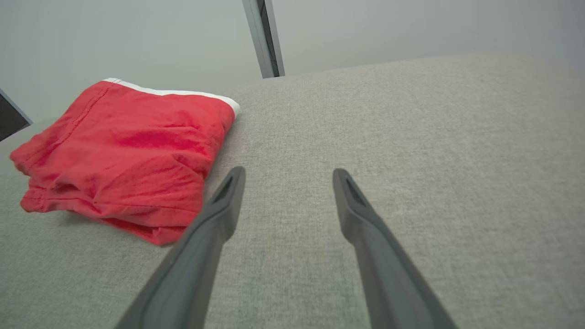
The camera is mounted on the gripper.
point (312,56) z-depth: 63.3 cm
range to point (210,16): 58.5 cm
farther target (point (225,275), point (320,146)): Point (320,146)
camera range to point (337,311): 11.4 cm
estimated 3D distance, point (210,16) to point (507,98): 65.5 cm
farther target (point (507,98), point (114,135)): Point (507,98)
